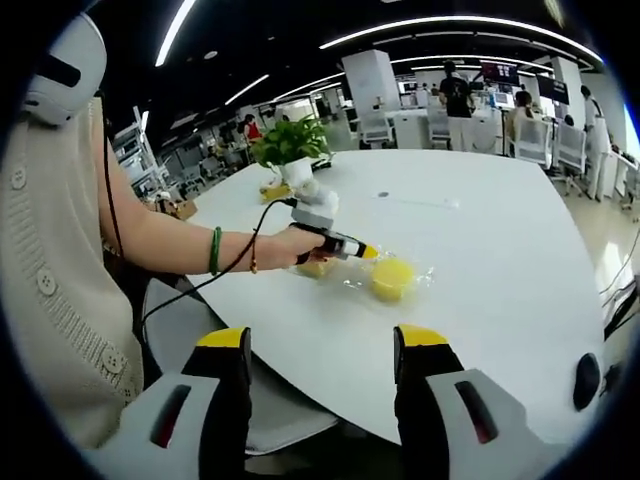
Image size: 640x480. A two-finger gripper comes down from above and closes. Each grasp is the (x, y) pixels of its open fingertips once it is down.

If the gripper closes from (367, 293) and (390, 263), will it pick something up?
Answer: Yes

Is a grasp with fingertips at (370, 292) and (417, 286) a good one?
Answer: Yes

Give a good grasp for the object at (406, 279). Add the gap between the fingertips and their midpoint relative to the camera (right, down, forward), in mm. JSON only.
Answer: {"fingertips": [[370, 284], [416, 279]], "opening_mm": 90, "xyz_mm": [135, 85, 375]}

